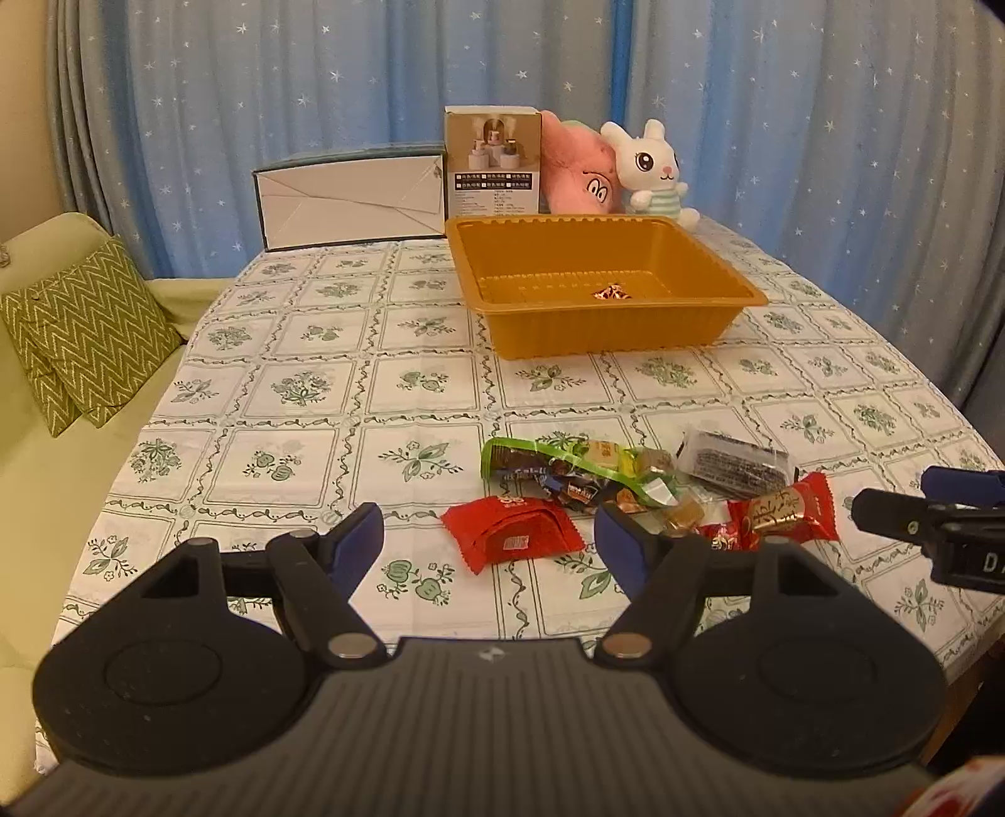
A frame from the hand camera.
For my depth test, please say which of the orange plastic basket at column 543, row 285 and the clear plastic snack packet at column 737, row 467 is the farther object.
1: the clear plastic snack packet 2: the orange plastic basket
2: the orange plastic basket
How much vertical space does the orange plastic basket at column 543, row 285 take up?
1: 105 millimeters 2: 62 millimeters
2: 62 millimeters
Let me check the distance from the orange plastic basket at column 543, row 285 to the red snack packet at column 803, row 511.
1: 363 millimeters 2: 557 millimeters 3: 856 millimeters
1: 363 millimeters
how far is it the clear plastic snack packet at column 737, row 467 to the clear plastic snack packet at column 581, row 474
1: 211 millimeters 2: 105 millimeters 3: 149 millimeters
2: 105 millimeters
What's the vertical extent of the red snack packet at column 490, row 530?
26 millimeters
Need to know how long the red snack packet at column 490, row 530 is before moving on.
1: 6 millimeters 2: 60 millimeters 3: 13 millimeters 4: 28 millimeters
2: 60 millimeters
